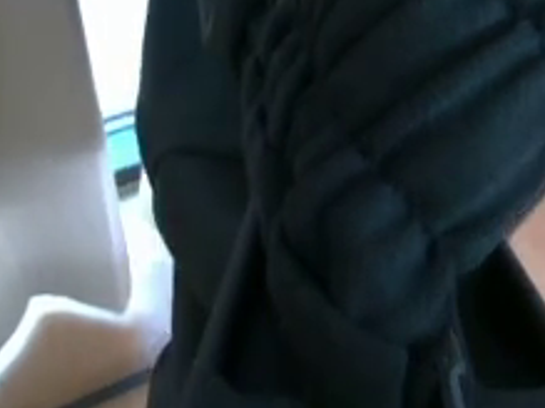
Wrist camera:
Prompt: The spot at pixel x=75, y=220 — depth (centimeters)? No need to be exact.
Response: Around 94 cm.

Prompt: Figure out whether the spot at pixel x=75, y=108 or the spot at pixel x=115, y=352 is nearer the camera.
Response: The spot at pixel x=75, y=108.

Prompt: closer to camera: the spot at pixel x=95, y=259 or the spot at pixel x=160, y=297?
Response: The spot at pixel x=95, y=259.

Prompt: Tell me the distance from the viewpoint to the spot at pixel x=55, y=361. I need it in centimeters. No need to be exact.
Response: Around 119 cm.

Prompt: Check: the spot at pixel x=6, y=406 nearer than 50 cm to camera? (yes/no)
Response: No.

